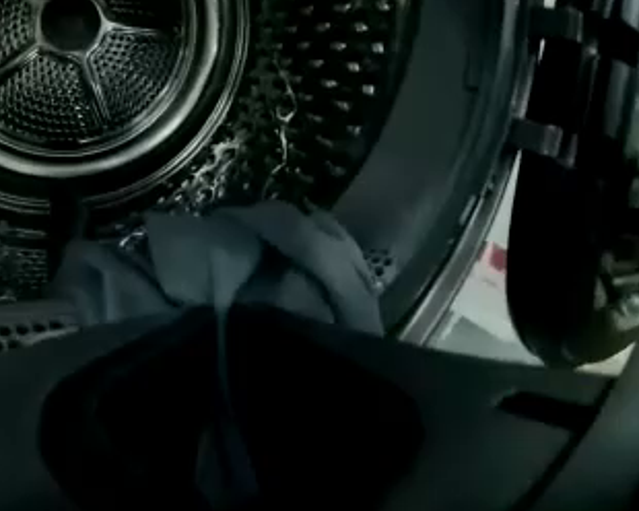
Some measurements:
(1) Quick one: depth of the spot at (75, 21)?
Solution: Approx. 0.252 m
(2) Please tell me the depth of the spot at (456, 157) as seen from the camera.
Solution: Approx. 0.180 m
(3) Find the depth of the otherwise bare drum at pixel (69, 21).
Solution: Approx. 0.246 m
(4) Find the difference in distance from the camera, the spot at (378, 64) versus the spot at (440, 308).
Solution: Approx. 0.088 m
(5) Camera-to-spot at (147, 48) range?
Solution: Approx. 0.351 m
(6) Tell me the distance between the spot at (456, 157) and the spot at (215, 31).
Solution: Approx. 0.435 m
(7) Which of the spot at (427, 194) or the spot at (215, 31) is the shorter distance from the camera?
Solution: The spot at (427, 194)
(8) The otherwise bare drum at pixel (69, 21) to the spot at (427, 194), how far?
Solution: Approx. 0.486 m
